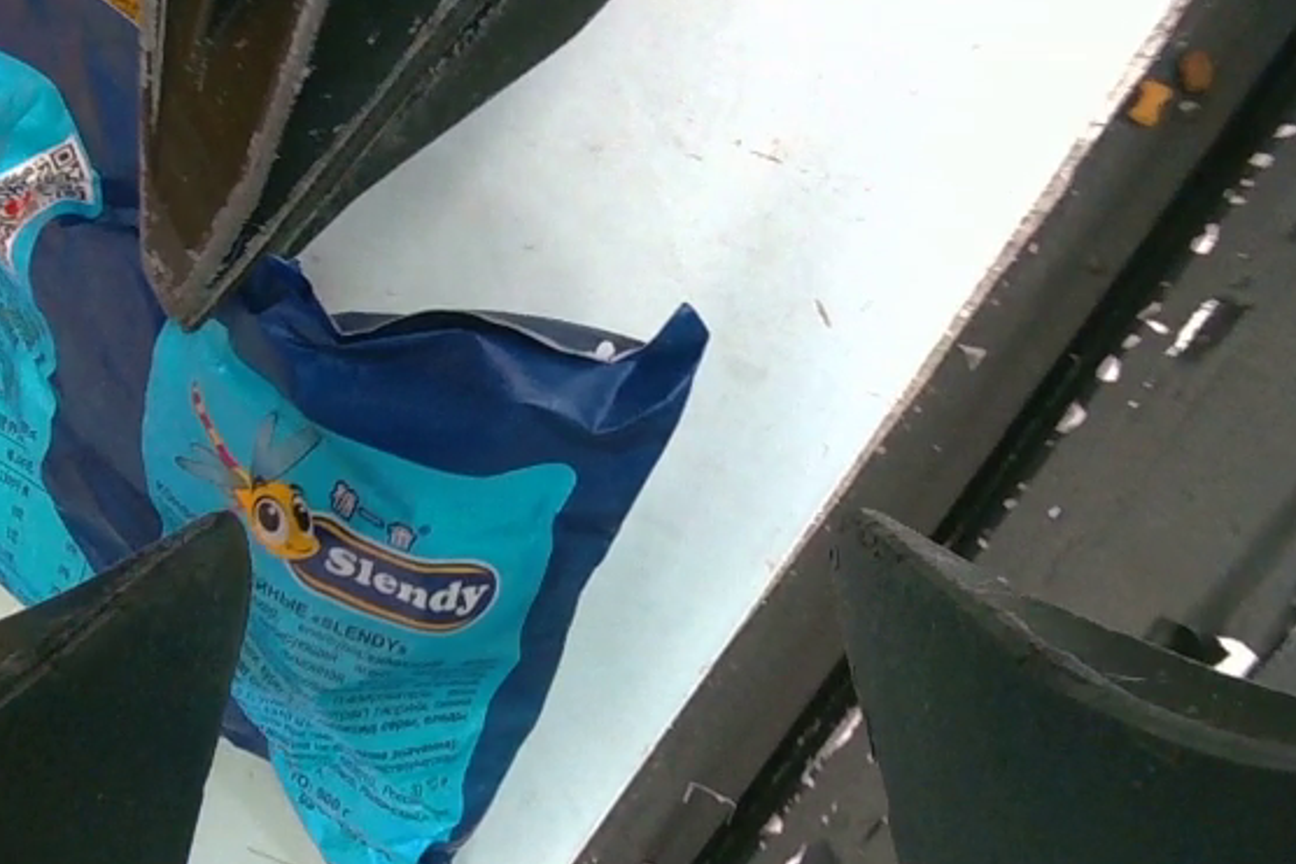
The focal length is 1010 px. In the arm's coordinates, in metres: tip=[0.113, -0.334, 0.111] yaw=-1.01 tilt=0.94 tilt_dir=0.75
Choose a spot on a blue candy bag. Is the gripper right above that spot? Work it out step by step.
Blue candy bag: at (425, 448)
Where the gripper would land: (539, 537)
Offset right in the picture ≈ -0.014 m
Offset up in the picture ≈ 0.013 m
Picture right, in the arm's axes = (cos(yaw), sin(yaw)) = (cos(-1.01), sin(-1.01)) = (0.532, -0.847)
Picture up, in the arm's axes = (-sin(yaw), cos(yaw)) = (0.847, 0.532)
Move = offset right × picture right + offset up × picture up = -0.014 × (0.532, -0.847) + 0.013 × (0.847, 0.532) = (0.004, 0.019) m
New position = tip + move = (0.113, -0.334) + (0.004, 0.019) = (0.117, -0.315) m
Length of the move = √(0.004² + 0.019²) = 0.019 m
Lined up (within 0.02 m)? 0.019 < 0.02, so yes
